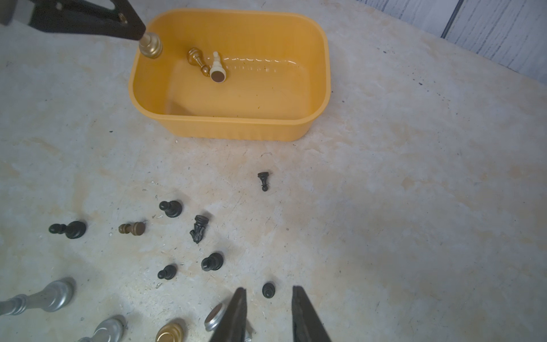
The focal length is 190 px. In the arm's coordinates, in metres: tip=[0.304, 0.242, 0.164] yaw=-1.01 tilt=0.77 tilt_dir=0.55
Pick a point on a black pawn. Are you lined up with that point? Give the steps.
Black pawn: pixel (268, 288)
Going straight down, the gripper lands at: (270, 260)
Gap right in the image: about -0.003 m
Gap up in the image: about -0.029 m
Image right, in the arm's axes = (cos(yaw), sin(yaw)) = (cos(-1.01), sin(-1.01)) = (0.532, -0.847)
Image up, in the arm's axes = (-sin(yaw), cos(yaw)) = (0.847, 0.532)
Move = gap right * image right + gap up * image up = -0.003 * (0.532, -0.847) + (-0.029) * (0.847, 0.532) = (-0.026, -0.013) m
Target = tip + move = (0.304, 0.242) + (-0.026, -0.013) = (0.278, 0.229) m
Length of the move = sqrt((-0.026)^2 + (-0.013)^2) = 0.029 m
Lined up (within 0.02 m)? 0.029 >= 0.02, so no
